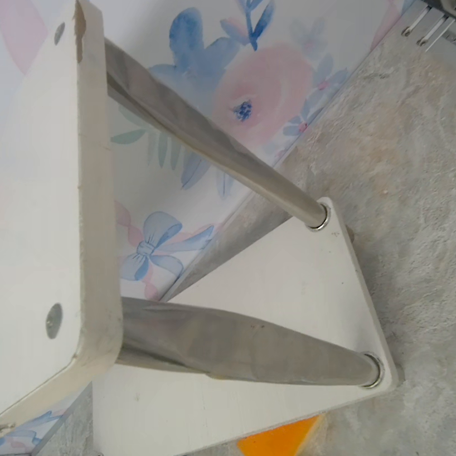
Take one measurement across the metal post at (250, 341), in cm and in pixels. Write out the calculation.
True size ≈ 3.4 cm
Edges: (245, 380), (254, 318)
Size in the image = sqrt((254 - 245)^2 + (380 - 318)^2) = 63 px
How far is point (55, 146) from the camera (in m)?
0.171
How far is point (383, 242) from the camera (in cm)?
42.3
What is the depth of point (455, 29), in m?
0.430
